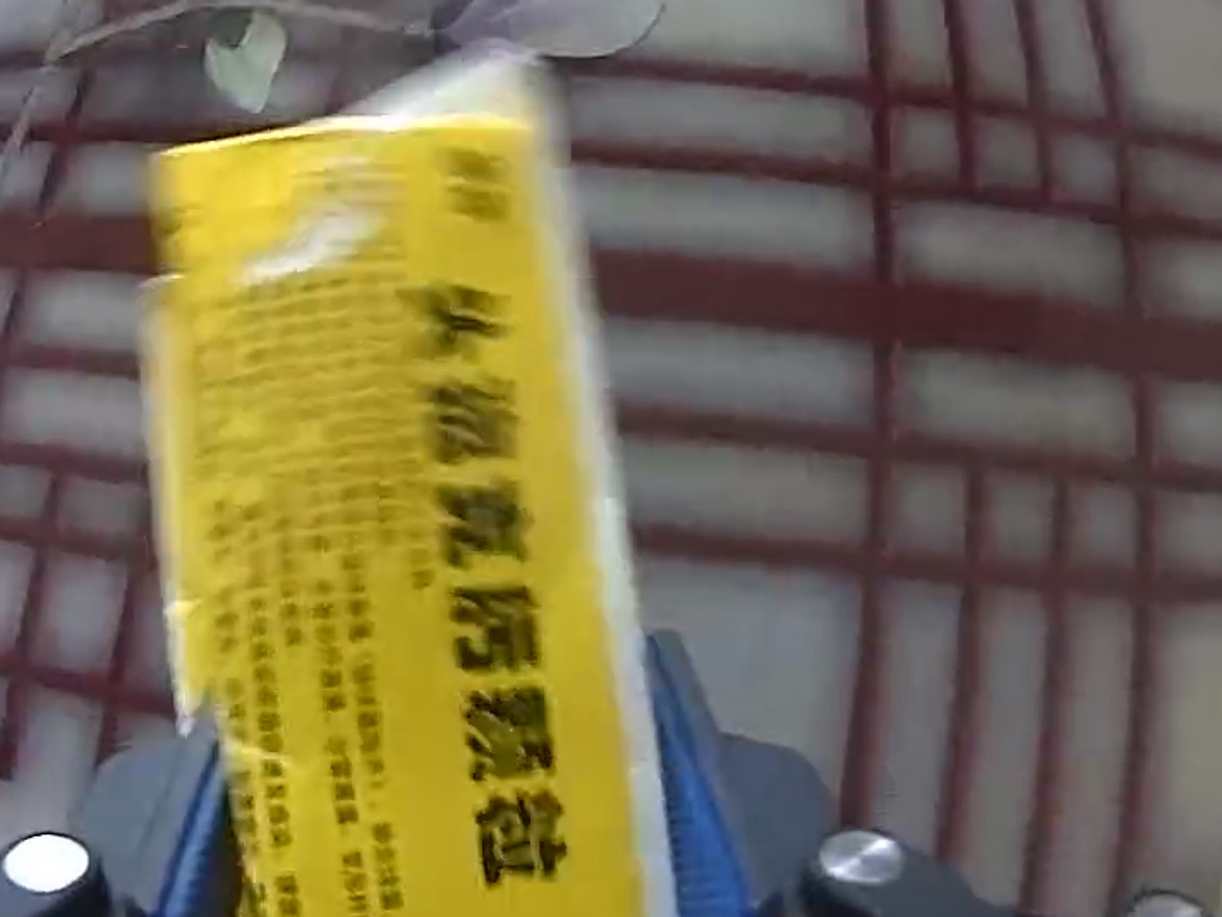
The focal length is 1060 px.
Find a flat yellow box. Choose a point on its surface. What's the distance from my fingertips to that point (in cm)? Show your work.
Where the fingertips would meet: pixel (465, 685), depth ≈ 12.9 cm
Flat yellow box: pixel (412, 624), depth ≈ 9.3 cm
Forward = object depth − fingertip depth = 9.3 − 12.9 = -3.6 cm
Right of the fingertips ≈ -0.5 cm
Down from the fingertips ≈ -1.6 cm
Distance = √(forward² + right² + down²) = √((-3.6)² + (-0.5)² + (-1.6)²) = 4.0 cm
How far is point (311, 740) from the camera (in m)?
0.090
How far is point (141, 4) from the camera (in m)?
0.182
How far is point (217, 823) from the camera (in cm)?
8.7
